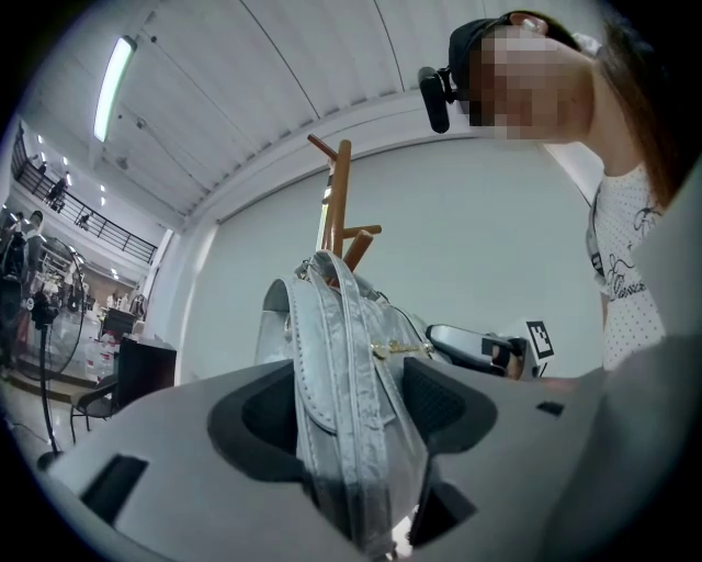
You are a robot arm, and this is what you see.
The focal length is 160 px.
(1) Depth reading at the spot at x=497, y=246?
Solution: 61.8 centimetres
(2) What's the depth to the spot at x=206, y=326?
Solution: 114.9 centimetres
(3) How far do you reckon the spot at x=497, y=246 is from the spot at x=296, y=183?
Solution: 158.9 centimetres
